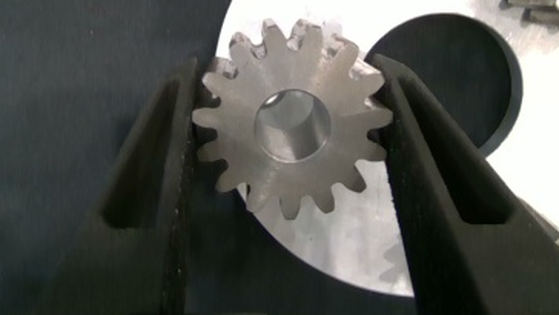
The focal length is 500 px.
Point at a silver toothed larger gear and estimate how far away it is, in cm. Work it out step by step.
Position in the image: (310, 63)
Edge pixels: (247, 190), (342, 39)
Apparent span = √((342 - 247)² + (190 - 39)²) = 178 px
Actual span ≈ 3.7 cm
Distance from the camera = focal length · actual span / apparent span = 500 · 3.7 / 178 = 10.4 cm
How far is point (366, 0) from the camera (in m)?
0.14
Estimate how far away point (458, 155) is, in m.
0.09
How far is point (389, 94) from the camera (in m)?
0.11
